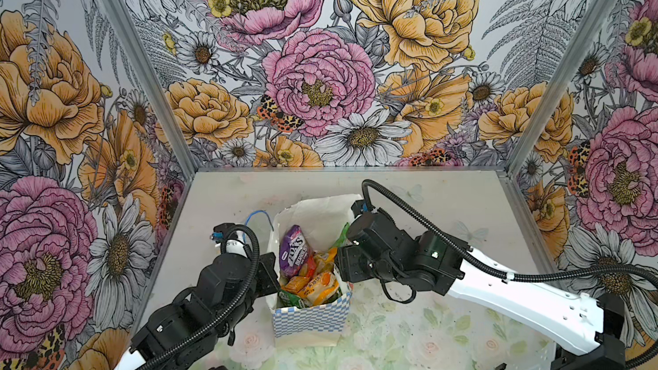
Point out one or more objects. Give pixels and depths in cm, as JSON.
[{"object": "small red orange packet", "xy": [311, 267], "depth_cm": 82.9}, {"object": "small orange snack packet", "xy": [295, 285], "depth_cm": 79.9}]
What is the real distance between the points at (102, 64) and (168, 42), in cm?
18.3
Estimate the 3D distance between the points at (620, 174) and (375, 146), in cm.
68.3
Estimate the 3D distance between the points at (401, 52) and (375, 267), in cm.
66.2
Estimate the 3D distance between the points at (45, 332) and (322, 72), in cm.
87.5
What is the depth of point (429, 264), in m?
0.460
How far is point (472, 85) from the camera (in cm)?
102.5
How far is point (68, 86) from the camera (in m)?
0.698
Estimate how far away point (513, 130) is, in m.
1.160
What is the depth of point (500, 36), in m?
0.916
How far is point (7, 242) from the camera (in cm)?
57.0
